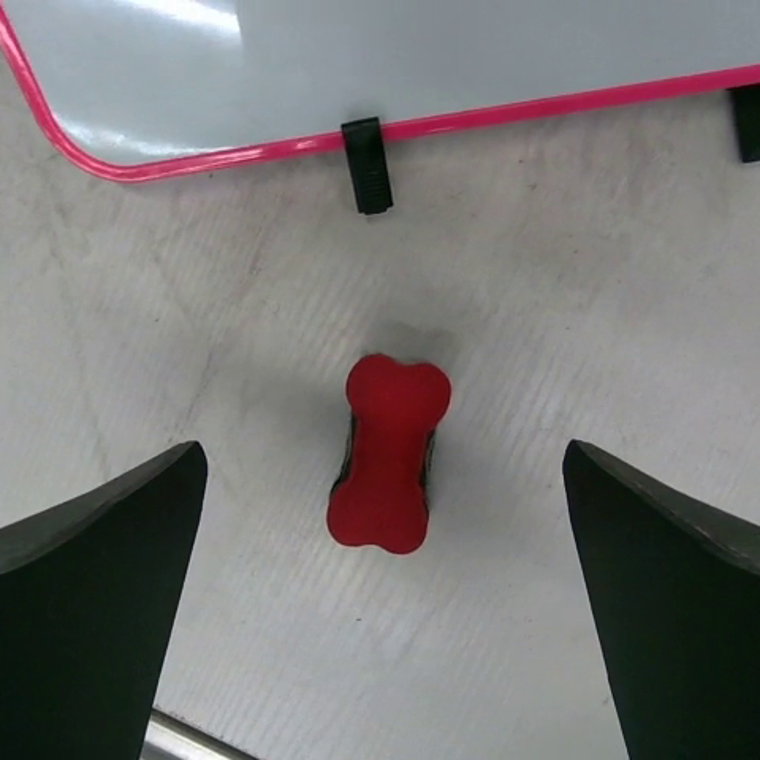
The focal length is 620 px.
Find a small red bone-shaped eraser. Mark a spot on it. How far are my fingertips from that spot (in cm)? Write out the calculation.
Where the fingertips would meet: at (382, 461), depth ≈ 14.9 cm
Small red bone-shaped eraser: at (387, 453), depth ≈ 22.6 cm
Ahead = object depth − fingertip depth = 22.6 − 14.9 = 7.7 cm
Right of the fingertips ≈ 0.1 cm
Down from the fingertips ≈ 0.6 cm
Distance = √(ahead² + right² + down²) = √(7.7² + 0.1² + 0.6²) = 7.7 cm
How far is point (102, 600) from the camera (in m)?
0.098
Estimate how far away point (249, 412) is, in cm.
24.7
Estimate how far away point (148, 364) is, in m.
0.247
